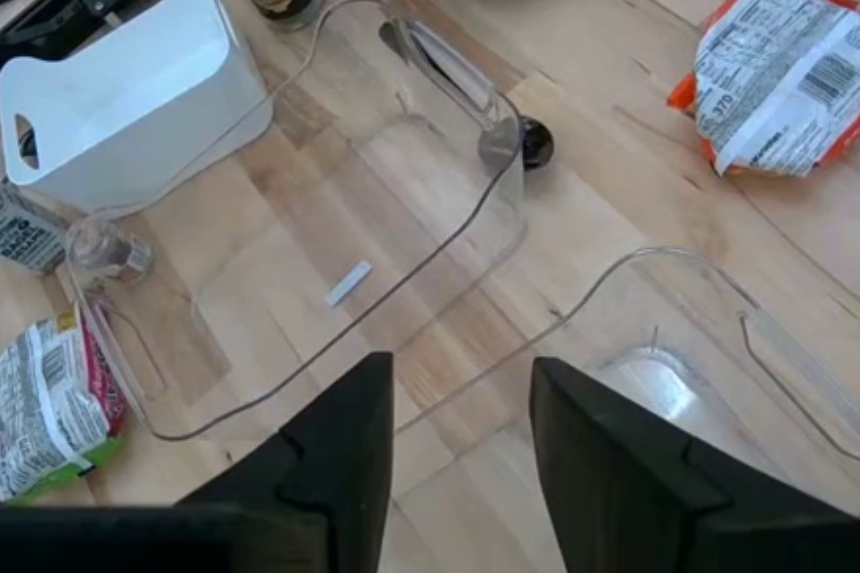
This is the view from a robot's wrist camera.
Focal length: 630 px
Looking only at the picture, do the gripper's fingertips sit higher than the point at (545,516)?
yes
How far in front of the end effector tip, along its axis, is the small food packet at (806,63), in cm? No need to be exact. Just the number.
28
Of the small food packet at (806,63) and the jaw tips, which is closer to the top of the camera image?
the small food packet at (806,63)
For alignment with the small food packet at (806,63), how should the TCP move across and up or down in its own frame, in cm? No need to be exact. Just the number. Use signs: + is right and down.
[22, -4]
